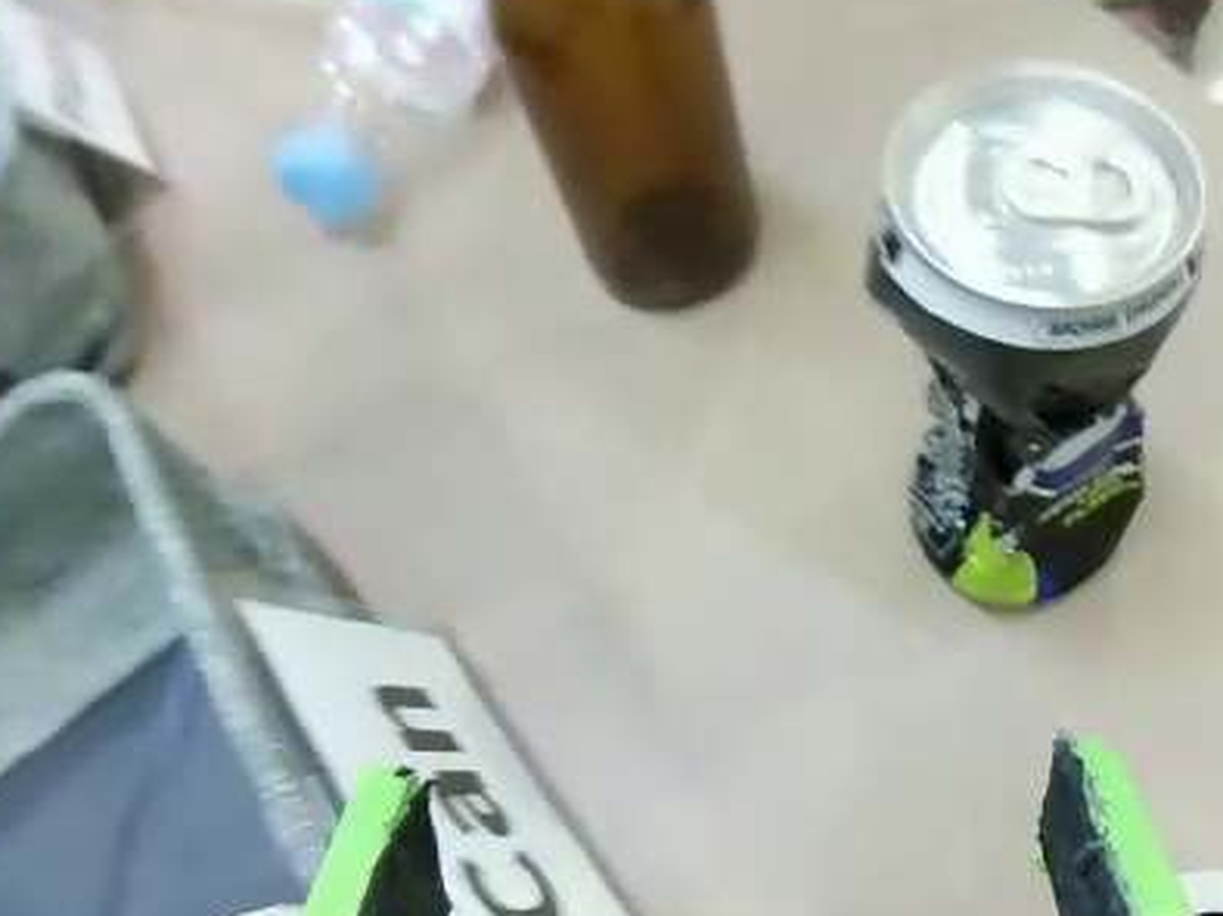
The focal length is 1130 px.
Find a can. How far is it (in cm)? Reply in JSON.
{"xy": [1047, 197], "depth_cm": 17.3}
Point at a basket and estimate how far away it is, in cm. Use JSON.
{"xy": [10, 762], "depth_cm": 29.2}
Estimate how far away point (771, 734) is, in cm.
27.2
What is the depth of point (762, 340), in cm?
32.1
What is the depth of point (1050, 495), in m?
0.234
